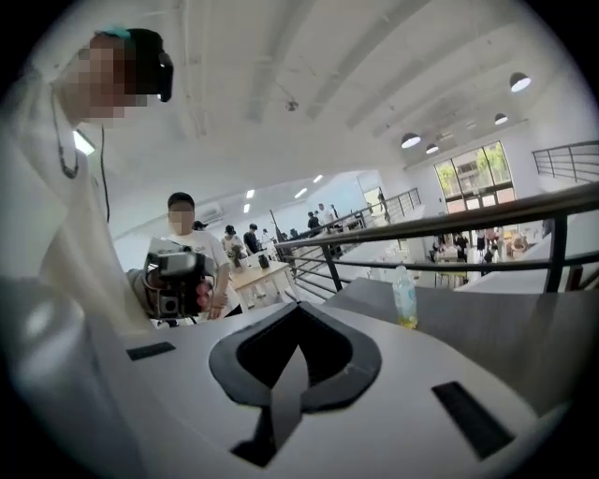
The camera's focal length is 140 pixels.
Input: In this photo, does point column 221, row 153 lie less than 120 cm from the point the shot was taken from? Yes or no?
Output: No
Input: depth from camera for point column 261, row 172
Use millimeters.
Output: 2586 mm
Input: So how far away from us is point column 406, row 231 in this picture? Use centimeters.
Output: 56.4 cm
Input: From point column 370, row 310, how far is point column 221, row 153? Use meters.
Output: 3.021 m
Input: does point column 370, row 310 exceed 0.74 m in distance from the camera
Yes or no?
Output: No
